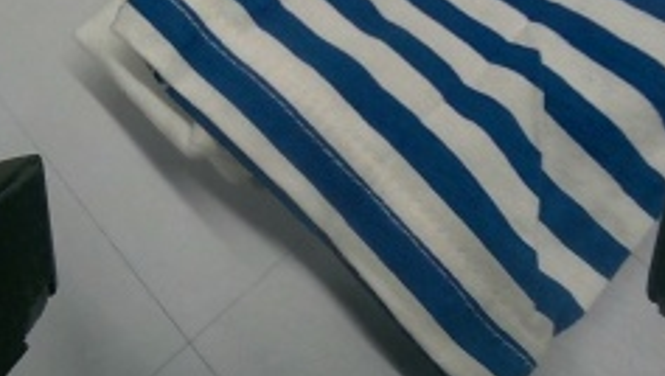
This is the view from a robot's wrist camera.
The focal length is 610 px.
Question: Which of pixel <96, 296> and pixel <433, 352> is at the greater distance from the camera?
1) pixel <433, 352>
2) pixel <96, 296>
Answer: 2)

Question: How far does pixel <293, 321> lie from the point of view of this shot?
1) 28 centimeters
2) 15 centimeters
Answer: 2)

Question: Along the viewing direction, how far away is the garment near <484, 85>?
1) 30 centimeters
2) 14 centimeters
Answer: 2)

Question: What's the distance from my viewpoint to pixel <599, 26>?
1) 15 centimeters
2) 29 centimeters
Answer: 1)

Question: At what distance from the camera does pixel <354, 65> appear?
1) 14 centimeters
2) 8 centimeters
Answer: 1)

Question: depth of pixel <144, 200>
1) 34 centimeters
2) 7 centimeters
3) 16 centimeters
4) 3 centimeters
Answer: 3)

Question: Distance of pixel <138, 85> from the lens?
1) 14 centimeters
2) 26 centimeters
Answer: 1)

